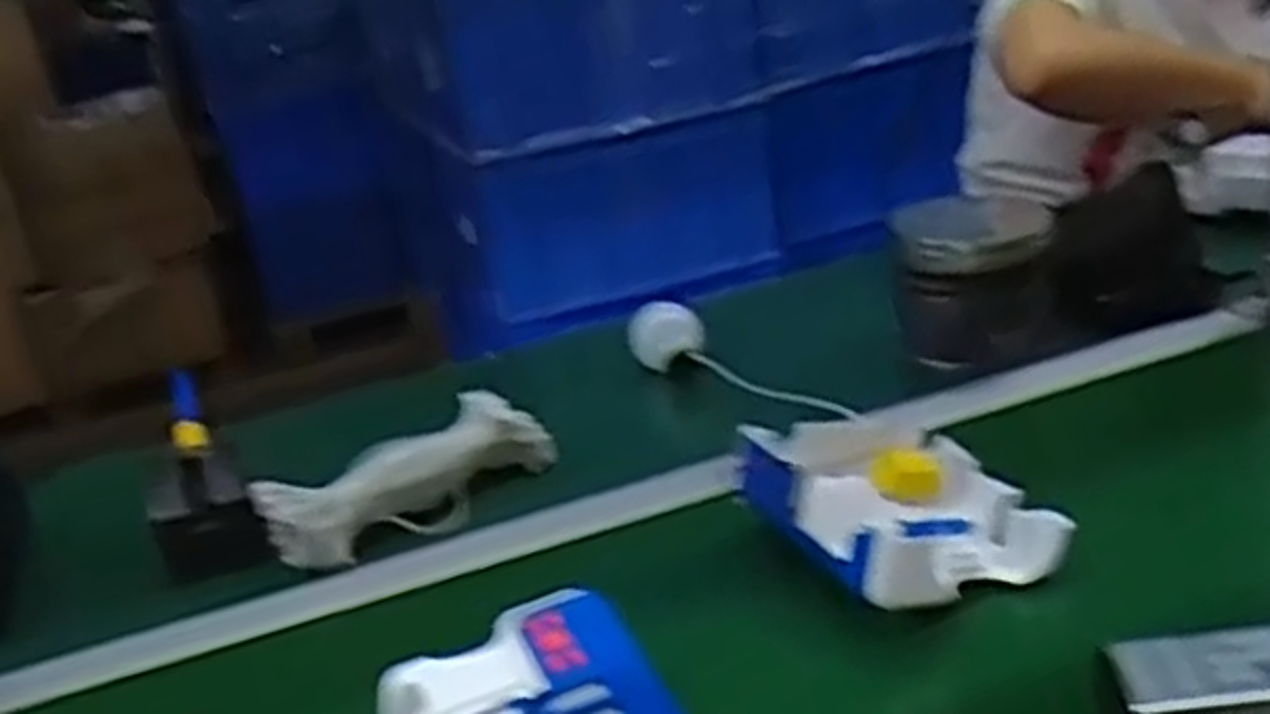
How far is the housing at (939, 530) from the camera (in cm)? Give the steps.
Edge pixels: (737, 429), (1075, 530)
Real size ≈ 22.6 cm
Size in the image = √((1075 - 737)² + (530 - 429)²) = 353 px
Focal length ≈ 1290 px
Distance = focal length · real size / size in the image = 1290 · 22.6 / 353 = 82.6 cm
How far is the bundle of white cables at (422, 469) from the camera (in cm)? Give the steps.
Edge pixels: (270, 543), (544, 425)
Real size ≈ 22.3 cm
Size in the image = √((544 - 270)² + (543 - 425)²) = 298 px
Distance = focal length · real size / size in the image = 1290 · 22.3 / 298 = 96.5 cm
